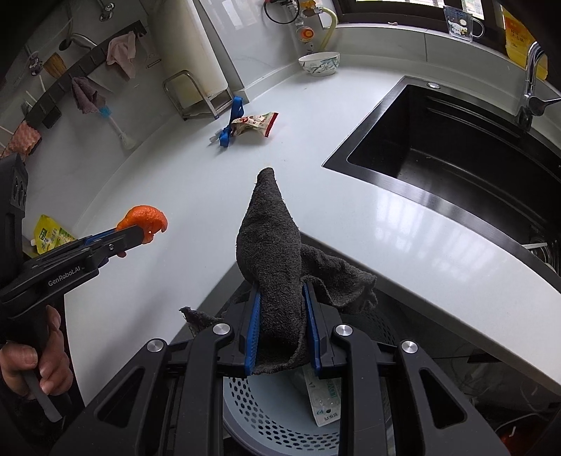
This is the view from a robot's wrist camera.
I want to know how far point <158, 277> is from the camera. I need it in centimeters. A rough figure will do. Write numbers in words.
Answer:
twenty-five centimetres
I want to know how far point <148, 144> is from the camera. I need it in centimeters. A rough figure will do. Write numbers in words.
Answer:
fifty-four centimetres
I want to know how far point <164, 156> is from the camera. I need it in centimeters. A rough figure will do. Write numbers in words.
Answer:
forty-seven centimetres
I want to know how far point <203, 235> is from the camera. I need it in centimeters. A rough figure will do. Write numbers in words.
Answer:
twenty-six centimetres
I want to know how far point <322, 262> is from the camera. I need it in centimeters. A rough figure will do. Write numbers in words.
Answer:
thirteen centimetres
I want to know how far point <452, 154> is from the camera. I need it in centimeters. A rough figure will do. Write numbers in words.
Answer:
forty centimetres
